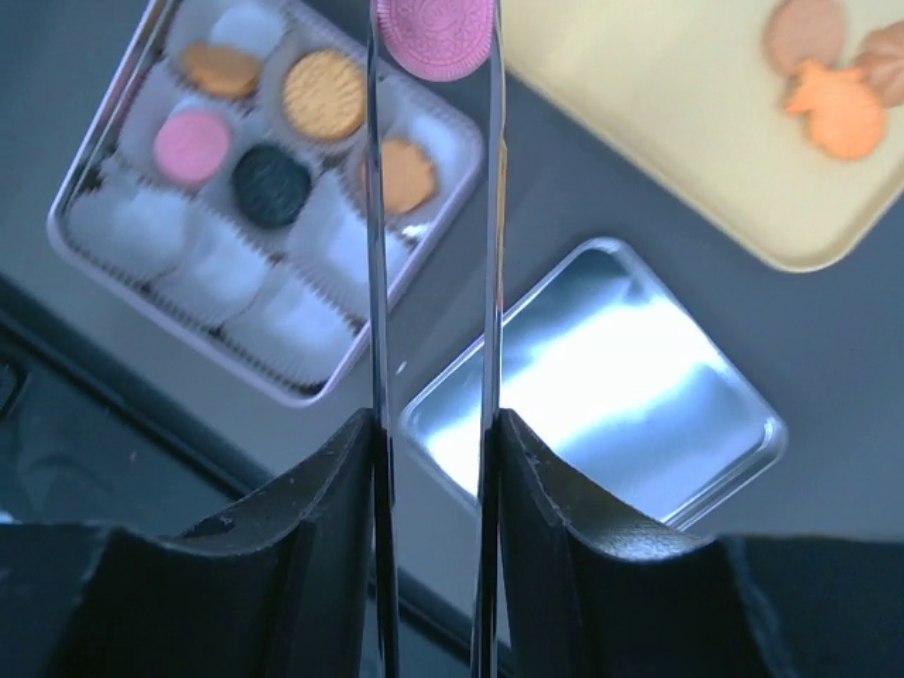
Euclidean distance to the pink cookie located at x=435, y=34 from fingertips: 0.102m
